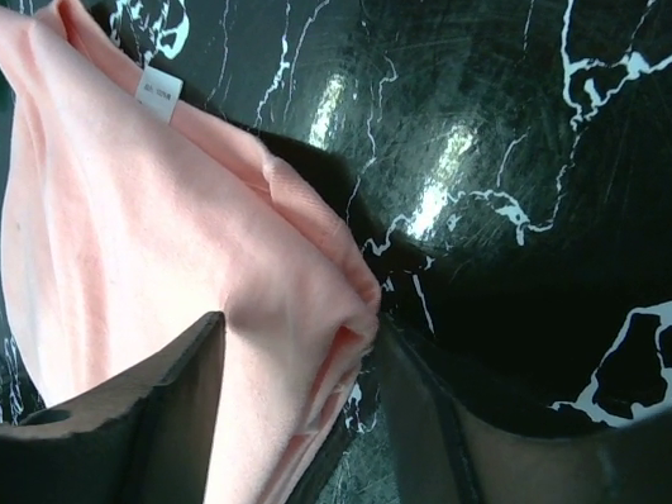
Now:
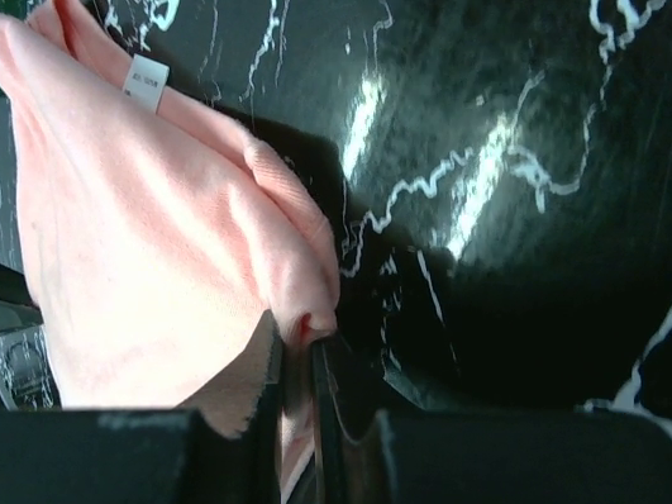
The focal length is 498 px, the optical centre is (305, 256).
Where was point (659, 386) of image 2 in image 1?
[612, 390]
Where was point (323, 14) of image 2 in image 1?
[332, 63]
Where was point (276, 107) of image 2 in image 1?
[283, 139]
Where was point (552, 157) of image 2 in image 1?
[530, 202]
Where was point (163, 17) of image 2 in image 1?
[170, 46]
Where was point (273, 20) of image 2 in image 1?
[284, 63]
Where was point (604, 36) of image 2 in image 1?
[574, 109]
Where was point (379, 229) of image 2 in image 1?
[378, 253]
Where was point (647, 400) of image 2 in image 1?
[602, 401]
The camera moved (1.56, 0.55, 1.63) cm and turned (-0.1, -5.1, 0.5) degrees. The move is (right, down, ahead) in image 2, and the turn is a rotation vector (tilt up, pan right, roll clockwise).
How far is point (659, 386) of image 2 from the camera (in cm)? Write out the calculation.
Match in image 1: (612, 390)
Lens distortion: small
With the camera's turn undone = (612, 390) rotated by (0.1, 5.1, -0.5) degrees = (678, 394)
Disparity in x = 678 - 659 = 19 px
Pixels from centre = 678 - 305 = 373 px
Depth = (focal length × move right - pixels from centre × move ahead) / disparity = (498 × 1.56 - 373 × 1.63) / 19 = (776.88 - 607.99) / 19 = 168.89 / 19 = 8.9 cm
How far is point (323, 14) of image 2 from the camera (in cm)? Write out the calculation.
Match in image 1: (332, 63)
Lens distortion: small
With the camera's turn undone = (332, 63) rotated by (0.1, 5.1, -0.5) degrees = (375, 60)
Disparity in x = 375 - 323 = 52 px
Pixels from centre = 375 - 305 = 70 px
Depth = (focal length × move right - pixels from centre × move ahead) / disparity = (498 × 1.56 - 70 × 1.63) / 52 = (776.88 - 114.1) / 52 = 662.78 / 52 = 12.7 cm
